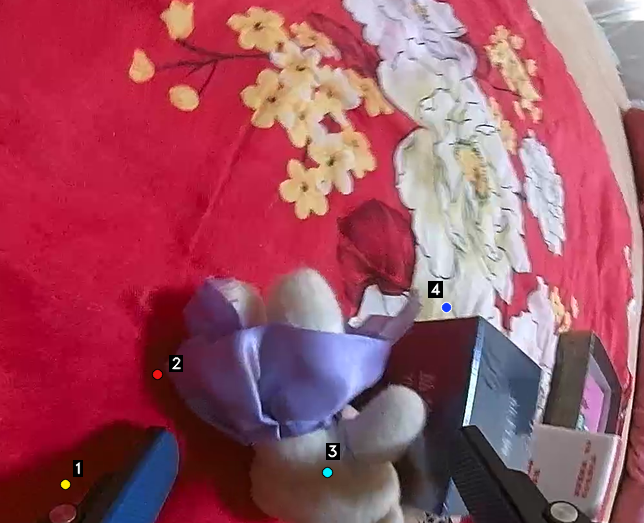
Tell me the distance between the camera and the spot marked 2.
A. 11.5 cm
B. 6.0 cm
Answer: A. 11.5 cm
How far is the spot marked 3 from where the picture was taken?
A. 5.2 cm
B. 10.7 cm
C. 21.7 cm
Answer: B. 10.7 cm
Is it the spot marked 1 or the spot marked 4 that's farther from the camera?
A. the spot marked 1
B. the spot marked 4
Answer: B. the spot marked 4
